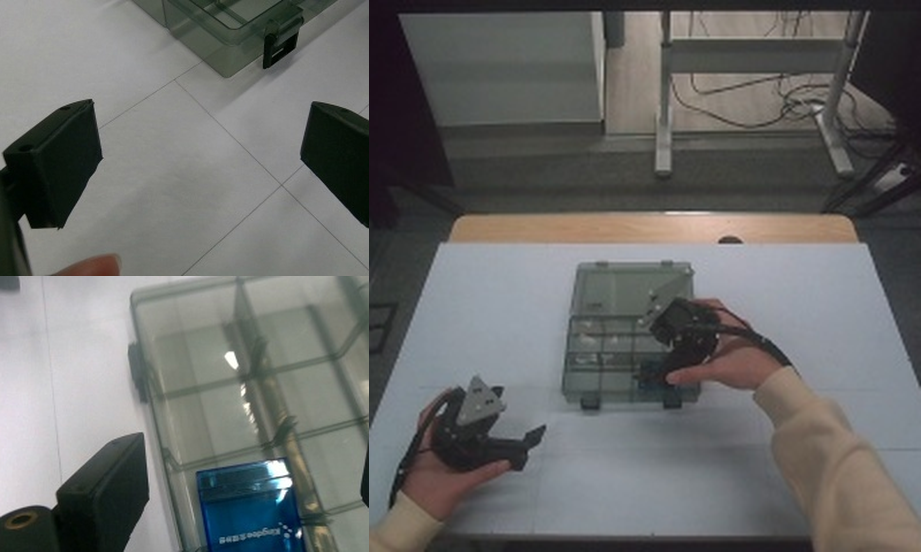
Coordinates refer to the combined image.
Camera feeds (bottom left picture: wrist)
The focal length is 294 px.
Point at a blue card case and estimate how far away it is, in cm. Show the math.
Location: (250, 521)
Endpoints: (205, 532), (298, 516)
Span in the image = sqrt((298 - 205)^2 + (532 - 516)^2) = 94 px
Real span ≈ 4.7 cm
Distance = focal length * real span / span in the image = 294 * 4.7 / 94 = 14.7 cm
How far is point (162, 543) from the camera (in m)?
0.165
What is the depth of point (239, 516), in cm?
14.5
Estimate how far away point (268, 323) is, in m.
0.208
